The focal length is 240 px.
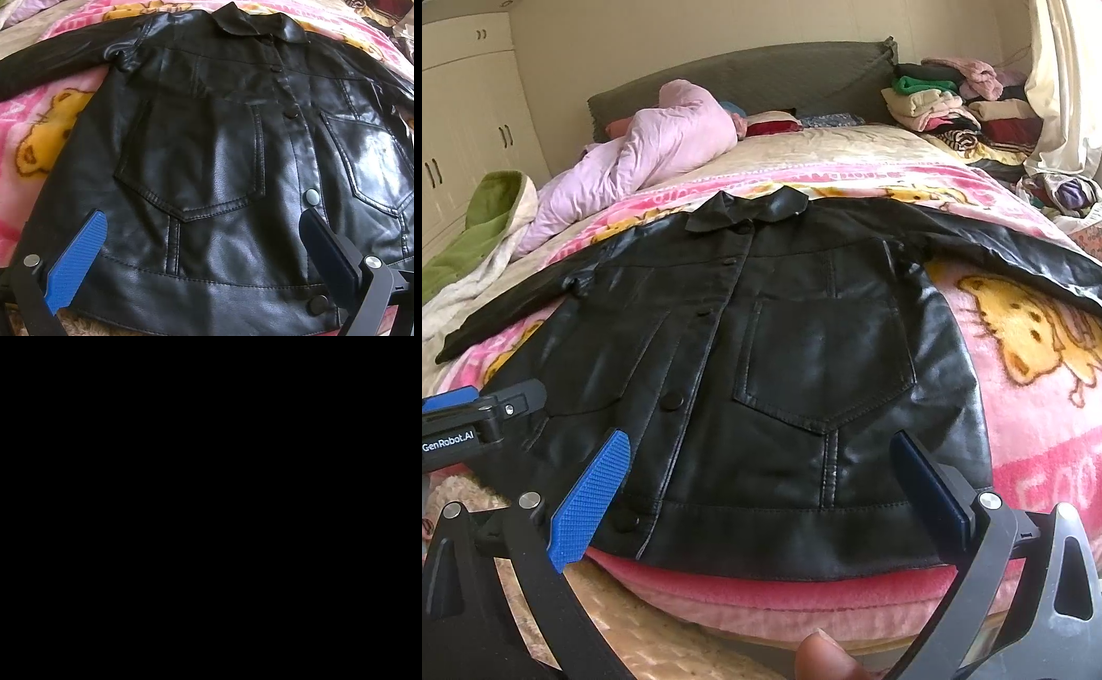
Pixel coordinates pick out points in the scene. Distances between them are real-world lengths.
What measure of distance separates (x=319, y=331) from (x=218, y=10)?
0.539 meters

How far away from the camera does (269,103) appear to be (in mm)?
282

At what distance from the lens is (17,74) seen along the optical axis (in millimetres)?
266

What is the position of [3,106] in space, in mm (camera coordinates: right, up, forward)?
(-306, 83, 249)

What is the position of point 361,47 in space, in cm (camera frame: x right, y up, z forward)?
(42.3, 31.5, 47.8)

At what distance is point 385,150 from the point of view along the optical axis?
0.256m

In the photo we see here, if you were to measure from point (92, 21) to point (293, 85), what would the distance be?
0.435 metres

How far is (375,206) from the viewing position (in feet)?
0.669

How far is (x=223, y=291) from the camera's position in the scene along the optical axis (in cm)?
14.9

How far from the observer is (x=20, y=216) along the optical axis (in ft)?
0.560

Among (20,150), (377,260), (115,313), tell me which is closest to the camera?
(377,260)

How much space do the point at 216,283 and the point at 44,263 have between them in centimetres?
11.7

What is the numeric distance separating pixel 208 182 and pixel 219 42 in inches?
11.02

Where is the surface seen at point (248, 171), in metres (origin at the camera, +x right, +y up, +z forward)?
(0.038, -0.003, 0.213)

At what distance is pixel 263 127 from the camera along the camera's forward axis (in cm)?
24.6

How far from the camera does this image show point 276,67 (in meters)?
0.337

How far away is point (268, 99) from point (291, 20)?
0.939 feet

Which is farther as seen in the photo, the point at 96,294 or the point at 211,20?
the point at 211,20

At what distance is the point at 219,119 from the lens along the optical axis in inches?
9.60

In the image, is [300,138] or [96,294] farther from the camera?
[300,138]

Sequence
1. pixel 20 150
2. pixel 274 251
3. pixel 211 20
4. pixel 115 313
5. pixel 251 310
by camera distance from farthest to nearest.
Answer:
pixel 211 20
pixel 20 150
pixel 274 251
pixel 251 310
pixel 115 313

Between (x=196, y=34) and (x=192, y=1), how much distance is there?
247 millimetres
